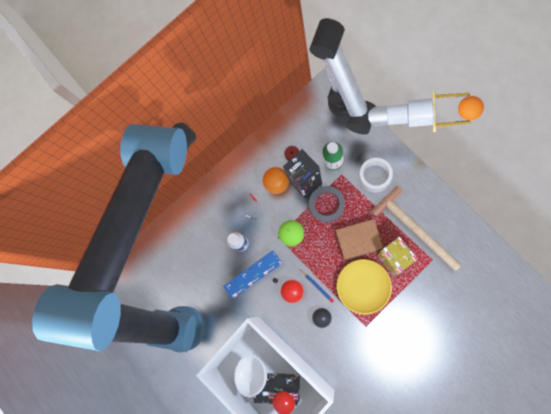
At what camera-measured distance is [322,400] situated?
1.357m

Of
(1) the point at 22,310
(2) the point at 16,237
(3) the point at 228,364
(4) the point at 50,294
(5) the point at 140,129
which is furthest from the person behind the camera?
(3) the point at 228,364

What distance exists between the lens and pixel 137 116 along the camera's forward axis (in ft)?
4.101

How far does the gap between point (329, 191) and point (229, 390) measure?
64.0cm

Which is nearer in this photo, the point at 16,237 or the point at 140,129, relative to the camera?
the point at 140,129

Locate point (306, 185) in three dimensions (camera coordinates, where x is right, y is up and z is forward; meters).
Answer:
(0.085, 0.061, 1.353)

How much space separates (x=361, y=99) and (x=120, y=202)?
27.11 inches

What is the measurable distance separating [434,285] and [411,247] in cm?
12.3

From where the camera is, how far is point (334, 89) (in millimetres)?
1391

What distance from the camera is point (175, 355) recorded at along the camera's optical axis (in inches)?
57.40

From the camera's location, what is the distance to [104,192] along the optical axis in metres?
1.427

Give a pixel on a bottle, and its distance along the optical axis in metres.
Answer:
[238, 241], 1.401 metres

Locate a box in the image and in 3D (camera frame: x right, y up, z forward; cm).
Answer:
(278,385), at (0.8, -48.9, 132.3)

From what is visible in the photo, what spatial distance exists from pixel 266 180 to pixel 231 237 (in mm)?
204

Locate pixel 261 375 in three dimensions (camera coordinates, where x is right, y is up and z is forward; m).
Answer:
(-0.039, -0.459, 1.320)

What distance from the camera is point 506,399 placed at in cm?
131.3

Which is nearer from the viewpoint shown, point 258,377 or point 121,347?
point 258,377

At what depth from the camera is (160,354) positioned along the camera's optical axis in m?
1.465

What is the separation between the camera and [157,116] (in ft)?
4.318
